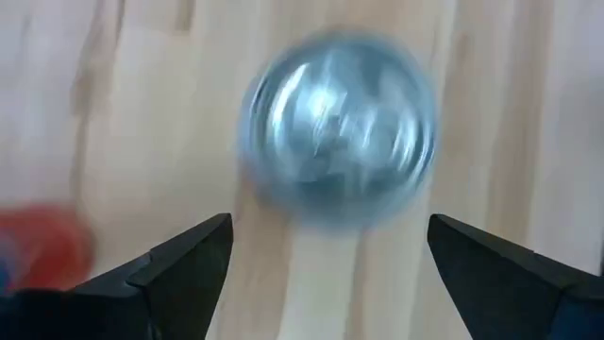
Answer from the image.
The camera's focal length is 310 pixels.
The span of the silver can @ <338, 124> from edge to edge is 13.3cm.
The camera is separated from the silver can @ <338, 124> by 20.5cm.
